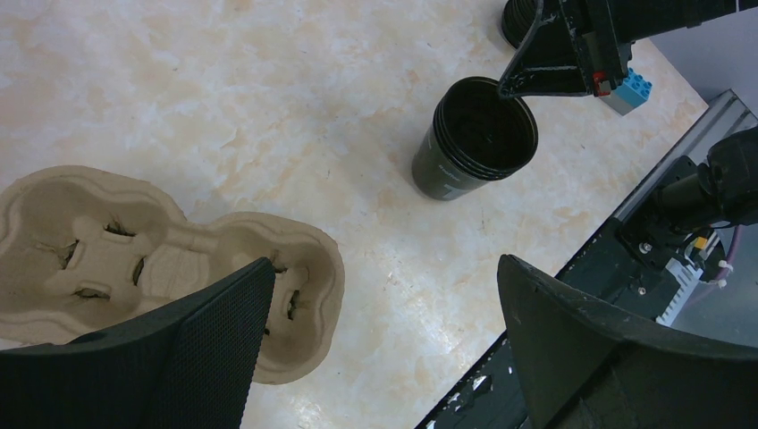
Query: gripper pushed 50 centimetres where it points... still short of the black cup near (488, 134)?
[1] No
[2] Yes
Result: 1
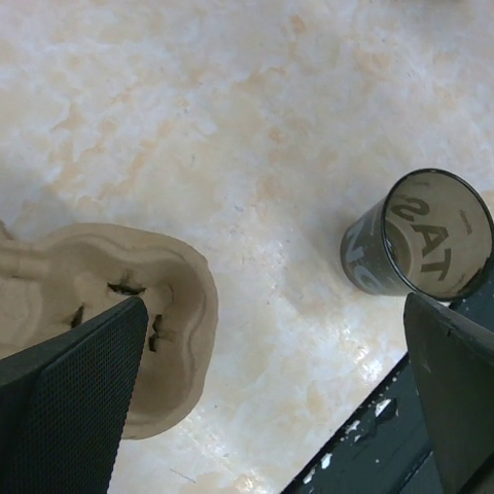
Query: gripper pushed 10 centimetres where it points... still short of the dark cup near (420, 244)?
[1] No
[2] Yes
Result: 2
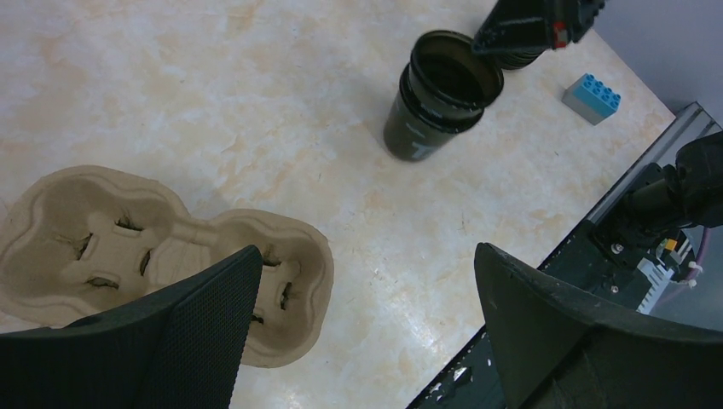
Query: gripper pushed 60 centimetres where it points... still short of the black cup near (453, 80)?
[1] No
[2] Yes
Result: 1
